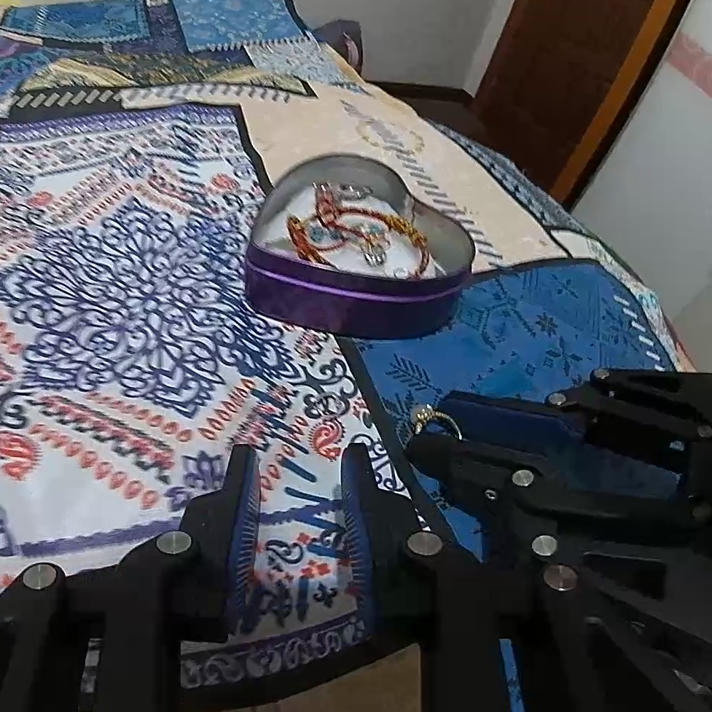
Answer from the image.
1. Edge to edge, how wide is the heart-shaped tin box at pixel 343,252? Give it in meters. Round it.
0.09 meters
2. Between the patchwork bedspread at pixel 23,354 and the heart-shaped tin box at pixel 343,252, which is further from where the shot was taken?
The heart-shaped tin box
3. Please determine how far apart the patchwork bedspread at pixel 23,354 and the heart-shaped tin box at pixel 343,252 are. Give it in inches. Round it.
5 inches
